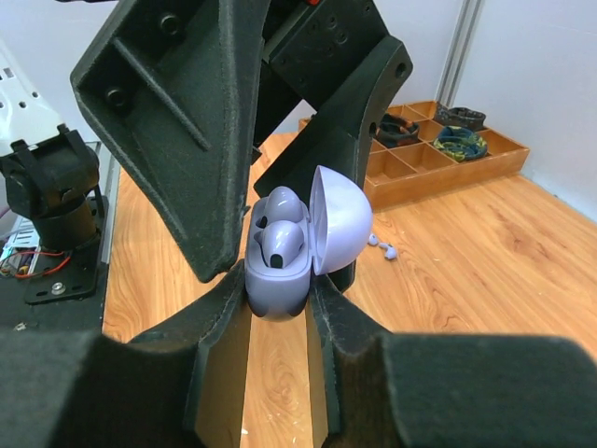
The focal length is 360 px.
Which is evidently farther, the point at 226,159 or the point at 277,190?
the point at 277,190

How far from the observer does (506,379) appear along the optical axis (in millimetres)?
32

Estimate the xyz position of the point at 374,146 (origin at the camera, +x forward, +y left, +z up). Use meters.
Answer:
(0.651, -0.141, 0.135)

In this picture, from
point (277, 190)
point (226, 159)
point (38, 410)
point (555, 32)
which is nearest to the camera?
point (38, 410)

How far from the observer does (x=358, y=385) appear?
4.9 centimetres

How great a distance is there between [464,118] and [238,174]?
714 mm

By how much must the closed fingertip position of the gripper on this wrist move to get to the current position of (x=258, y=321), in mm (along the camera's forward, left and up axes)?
(244, 34, -89)

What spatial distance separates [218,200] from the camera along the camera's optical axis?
0.096 meters

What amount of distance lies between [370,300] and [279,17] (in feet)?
1.111

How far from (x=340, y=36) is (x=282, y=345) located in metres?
0.299

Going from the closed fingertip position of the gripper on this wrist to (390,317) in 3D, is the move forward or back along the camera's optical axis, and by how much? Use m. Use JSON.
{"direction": "forward", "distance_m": 0.255}

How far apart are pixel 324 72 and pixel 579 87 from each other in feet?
2.054

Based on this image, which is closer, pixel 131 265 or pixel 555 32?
pixel 131 265

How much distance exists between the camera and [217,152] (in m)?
0.099

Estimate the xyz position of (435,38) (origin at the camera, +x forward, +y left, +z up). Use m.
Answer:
(0.780, -0.302, 0.397)

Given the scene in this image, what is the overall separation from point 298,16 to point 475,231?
479 mm

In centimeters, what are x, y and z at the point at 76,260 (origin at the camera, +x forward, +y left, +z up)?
(43.9, 26.8, -4.8)

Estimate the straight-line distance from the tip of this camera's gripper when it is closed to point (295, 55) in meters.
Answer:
0.090

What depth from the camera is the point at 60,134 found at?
1.243 ft

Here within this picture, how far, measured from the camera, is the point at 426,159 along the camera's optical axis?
0.656 m

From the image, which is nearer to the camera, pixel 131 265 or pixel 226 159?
pixel 226 159

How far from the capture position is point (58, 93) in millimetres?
629

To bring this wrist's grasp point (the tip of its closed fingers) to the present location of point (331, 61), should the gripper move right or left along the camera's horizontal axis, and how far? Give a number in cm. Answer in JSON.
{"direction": "right", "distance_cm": 2.3}

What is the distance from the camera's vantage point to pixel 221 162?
0.322 ft

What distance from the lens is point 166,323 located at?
8.5 centimetres

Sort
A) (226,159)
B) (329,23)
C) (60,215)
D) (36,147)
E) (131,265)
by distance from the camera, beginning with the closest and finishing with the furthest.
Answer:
(226,159), (329,23), (36,147), (60,215), (131,265)

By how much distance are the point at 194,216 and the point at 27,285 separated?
420mm
